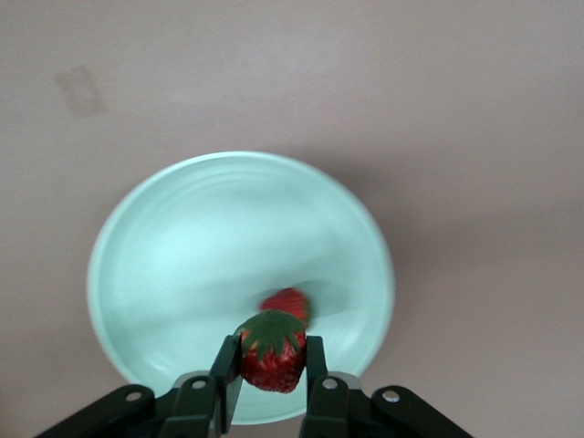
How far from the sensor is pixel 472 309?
0.277 metres

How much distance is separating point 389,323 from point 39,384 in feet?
0.896

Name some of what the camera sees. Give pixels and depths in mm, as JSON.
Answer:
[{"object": "strawberry", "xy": [271, 350], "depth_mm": 143}]

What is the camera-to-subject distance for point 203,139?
0.762ft

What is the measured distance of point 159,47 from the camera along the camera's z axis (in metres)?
0.216

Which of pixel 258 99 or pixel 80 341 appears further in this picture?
pixel 80 341

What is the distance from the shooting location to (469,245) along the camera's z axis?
263 millimetres

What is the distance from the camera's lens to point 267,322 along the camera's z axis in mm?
156

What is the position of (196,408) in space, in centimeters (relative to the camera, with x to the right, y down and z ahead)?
(-2.8, 5.3, 10.0)

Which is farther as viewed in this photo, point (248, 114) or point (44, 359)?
point (44, 359)

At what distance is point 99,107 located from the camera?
0.223 meters

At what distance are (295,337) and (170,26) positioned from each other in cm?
19.5

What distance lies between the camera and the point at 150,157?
233 mm

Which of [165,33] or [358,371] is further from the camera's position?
[358,371]

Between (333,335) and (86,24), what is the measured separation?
0.859 feet

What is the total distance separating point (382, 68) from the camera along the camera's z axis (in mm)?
228

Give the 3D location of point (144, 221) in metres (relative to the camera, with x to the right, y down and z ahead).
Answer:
(-0.099, -0.001, 0.231)

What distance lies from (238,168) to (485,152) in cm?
17.2
